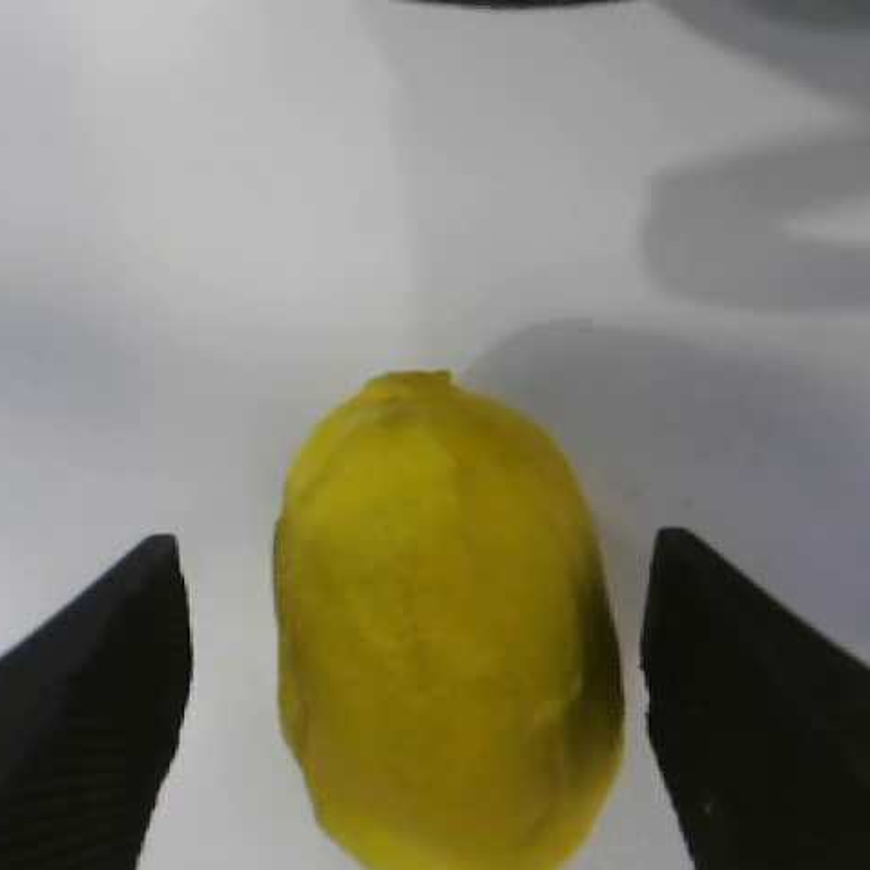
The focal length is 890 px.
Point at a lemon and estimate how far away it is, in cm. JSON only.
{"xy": [451, 701], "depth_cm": 10.4}
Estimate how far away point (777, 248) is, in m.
0.166
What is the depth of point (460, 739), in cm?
10.3
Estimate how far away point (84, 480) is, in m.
0.163
